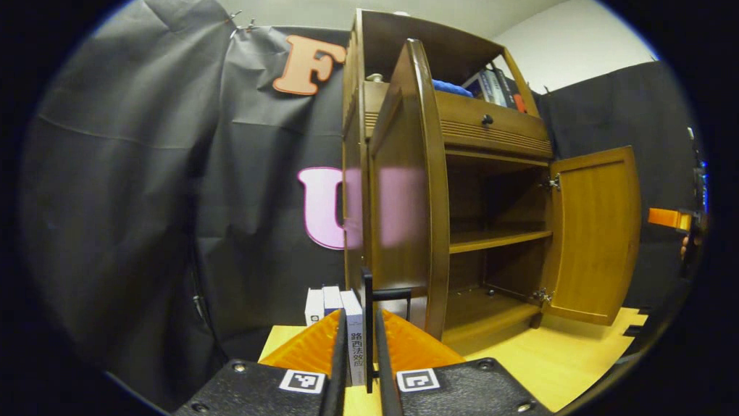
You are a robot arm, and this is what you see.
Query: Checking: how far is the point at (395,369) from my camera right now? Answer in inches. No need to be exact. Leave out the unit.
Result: 3
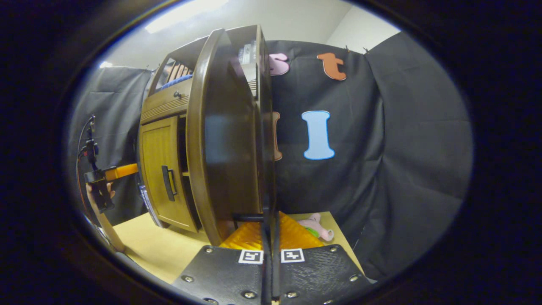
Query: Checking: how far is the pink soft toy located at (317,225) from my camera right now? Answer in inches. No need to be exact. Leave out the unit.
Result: 18
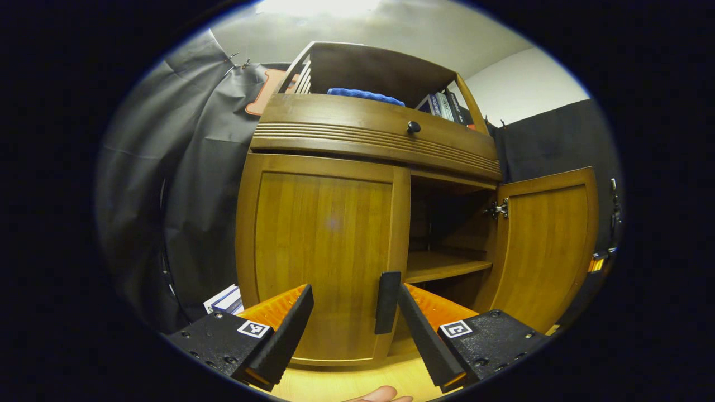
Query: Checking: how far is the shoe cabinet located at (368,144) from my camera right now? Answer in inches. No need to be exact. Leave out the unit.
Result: 11
